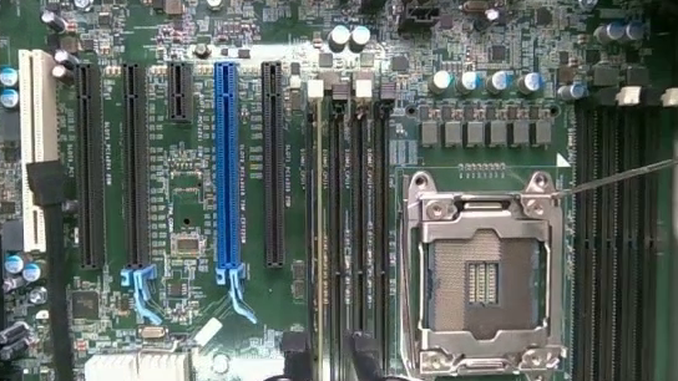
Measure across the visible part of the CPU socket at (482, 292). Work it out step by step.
True span ≈ 8.3 cm
Opposite edges: (482, 194), (482, 374)
Span in pixels = 374 - 194 = 180 px
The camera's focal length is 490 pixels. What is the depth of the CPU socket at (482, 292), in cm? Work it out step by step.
Distance from the camera = focal length · true span / span in pixels = 490 · 8.3 / 180 = 22.6 cm
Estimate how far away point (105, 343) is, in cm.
22.6
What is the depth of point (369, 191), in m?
0.225
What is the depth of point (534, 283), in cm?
22.7
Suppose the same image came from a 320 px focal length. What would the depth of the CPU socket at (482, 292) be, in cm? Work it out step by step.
Distance from the camera = focal length · true span / span in pixels = 320 · 8.3 / 180 = 14.8 cm
